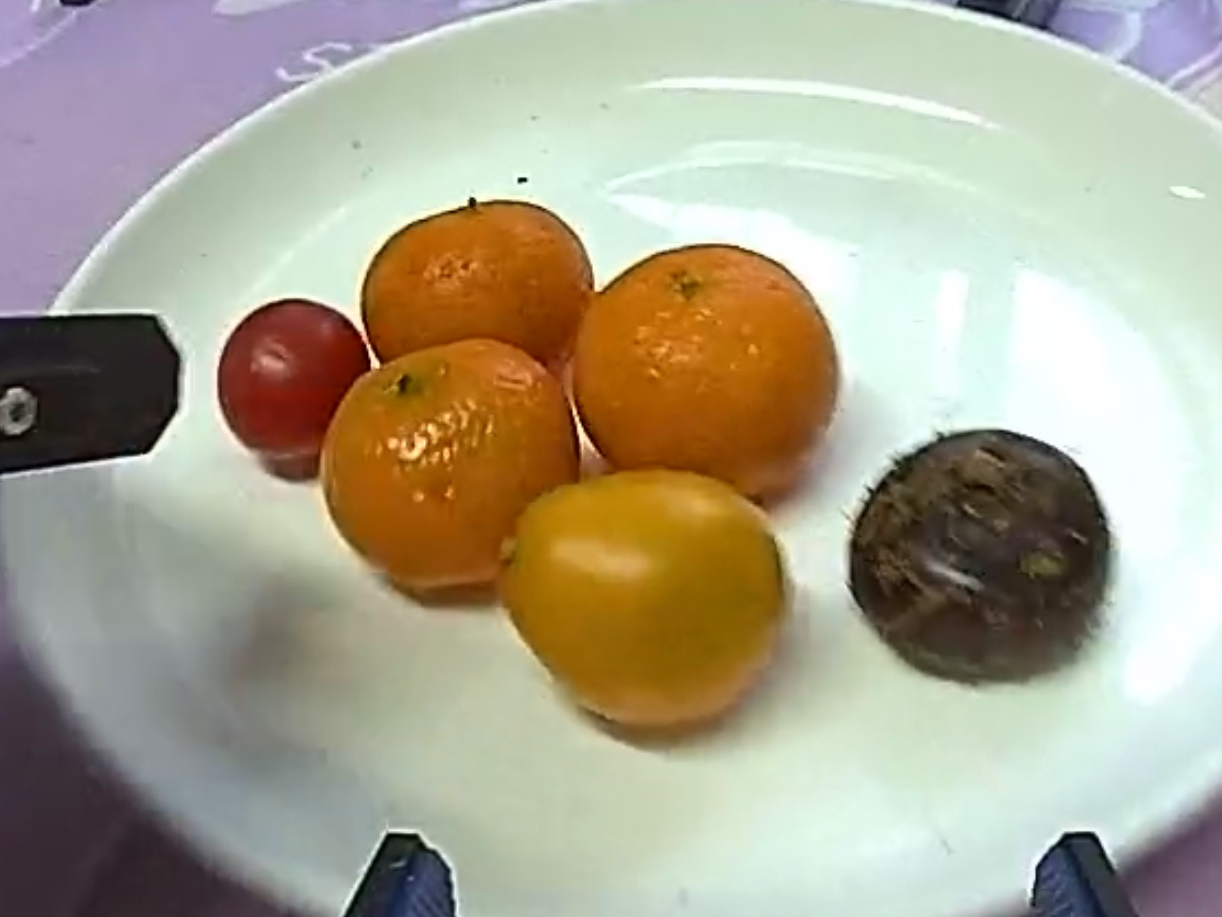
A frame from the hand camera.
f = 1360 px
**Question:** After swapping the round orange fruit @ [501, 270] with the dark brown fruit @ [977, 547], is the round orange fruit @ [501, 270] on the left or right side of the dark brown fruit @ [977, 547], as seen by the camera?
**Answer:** right

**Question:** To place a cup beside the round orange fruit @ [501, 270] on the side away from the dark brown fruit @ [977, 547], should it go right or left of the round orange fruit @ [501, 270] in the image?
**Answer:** left

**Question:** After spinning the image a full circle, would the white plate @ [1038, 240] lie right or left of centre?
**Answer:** right

